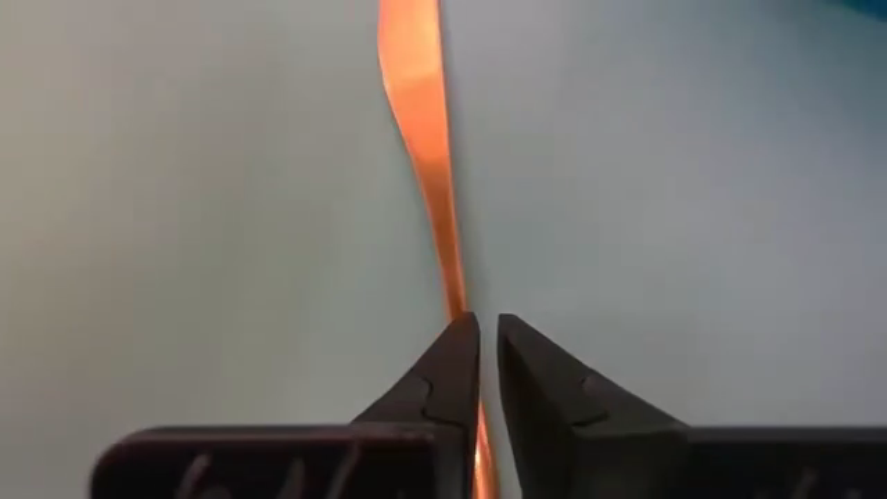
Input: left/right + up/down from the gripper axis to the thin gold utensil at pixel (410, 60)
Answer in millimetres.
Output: Left 19 millimetres, up 62 millimetres
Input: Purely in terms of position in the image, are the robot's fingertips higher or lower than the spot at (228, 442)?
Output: Higher
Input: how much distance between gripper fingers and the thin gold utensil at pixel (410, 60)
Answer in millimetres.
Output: Approximately 69 millimetres
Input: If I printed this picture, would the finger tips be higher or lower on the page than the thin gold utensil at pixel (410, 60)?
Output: Lower
